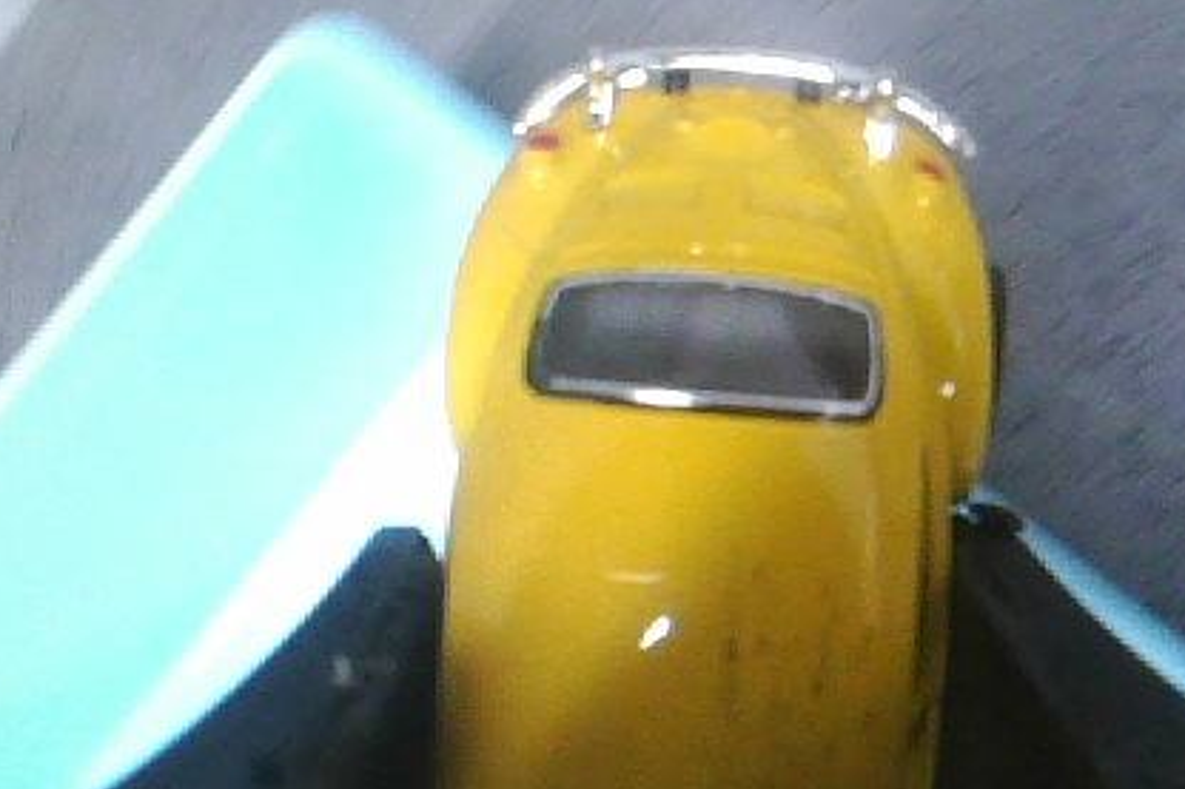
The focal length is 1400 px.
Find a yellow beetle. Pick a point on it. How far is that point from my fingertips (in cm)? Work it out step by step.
Where the fingertips would meet: at (680, 698), depth ≈ 11.6 cm
Yellow beetle: at (724, 328), depth ≈ 10.3 cm
Ahead = object depth - fingertip depth = 10.3 - 11.6 = -1.3 cm
Right of the fingertips ≈ 0.3 cm
Down from the fingertips ≈ -3.1 cm
Straight-line distance = √(ahead² + right² + down²) = √((-1.3)² + 0.3² + (-3.1)²) = 3.4 cm
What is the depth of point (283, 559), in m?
0.337
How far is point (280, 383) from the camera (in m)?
0.295
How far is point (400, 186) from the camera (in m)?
0.283
